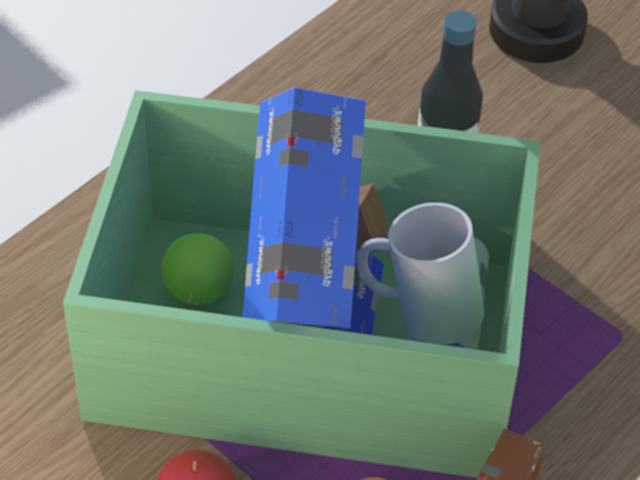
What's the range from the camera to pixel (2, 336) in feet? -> 5.1
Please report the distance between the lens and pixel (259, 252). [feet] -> 4.6
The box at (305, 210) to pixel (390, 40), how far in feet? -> 1.7
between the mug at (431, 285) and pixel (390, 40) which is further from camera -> pixel (390, 40)
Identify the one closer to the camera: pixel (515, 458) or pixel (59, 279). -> pixel (515, 458)
